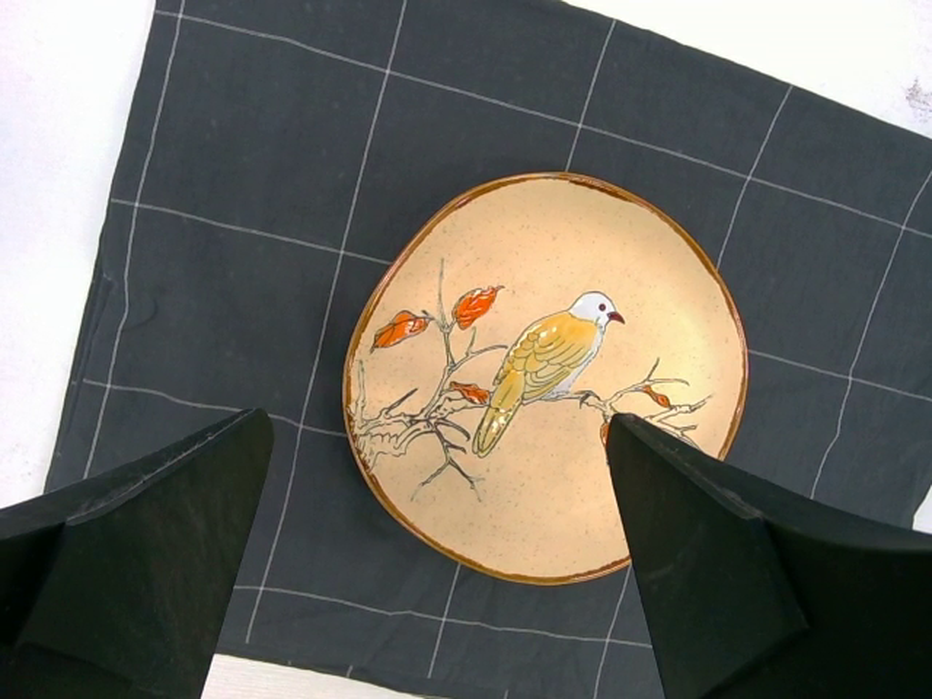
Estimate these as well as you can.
(1) The bird-painted plate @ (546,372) on the left side of the tool? Reply YES or NO.
Solution: NO.
(2) camera to the bird-painted plate distance pls
Solution: 0.290 m.
